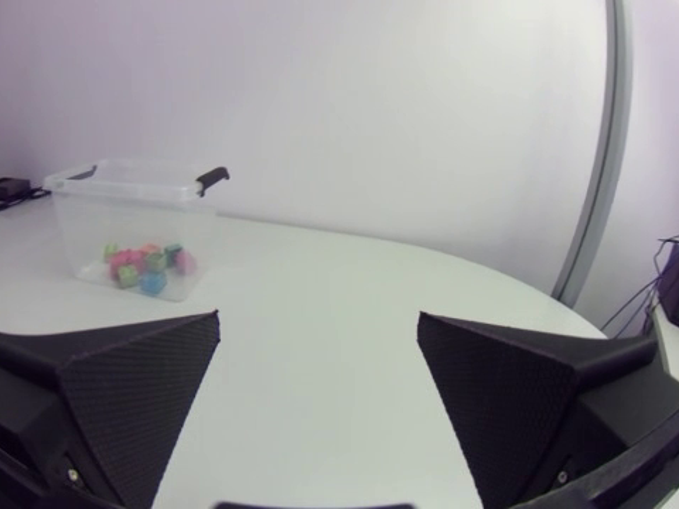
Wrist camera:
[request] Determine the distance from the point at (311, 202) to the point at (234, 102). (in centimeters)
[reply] The distance is about 31.0 cm.
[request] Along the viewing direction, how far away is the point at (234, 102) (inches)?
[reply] Roughly 26.1 in.
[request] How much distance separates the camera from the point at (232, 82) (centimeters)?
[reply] Depth: 64.1 cm.
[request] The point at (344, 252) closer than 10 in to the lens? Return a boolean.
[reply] False
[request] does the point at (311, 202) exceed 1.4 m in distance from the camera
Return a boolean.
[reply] False
